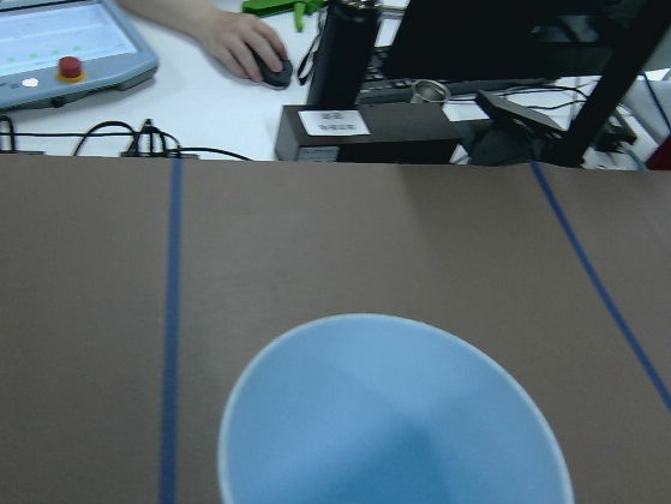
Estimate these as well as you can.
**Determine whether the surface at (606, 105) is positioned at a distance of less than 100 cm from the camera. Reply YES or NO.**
YES

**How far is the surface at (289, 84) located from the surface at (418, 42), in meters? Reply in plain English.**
Measured point to point, the surface at (289, 84) and the surface at (418, 42) are 0.258 m apart.

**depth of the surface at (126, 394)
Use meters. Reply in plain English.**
The surface at (126, 394) is at a depth of 0.371 m.

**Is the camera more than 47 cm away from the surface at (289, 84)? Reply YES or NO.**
YES

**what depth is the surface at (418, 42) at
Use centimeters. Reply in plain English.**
The range from the camera to the surface at (418, 42) is 61.1 cm.

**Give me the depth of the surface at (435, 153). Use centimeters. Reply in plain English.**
The estimated depth of the surface at (435, 153) from the camera is 70.4 cm.

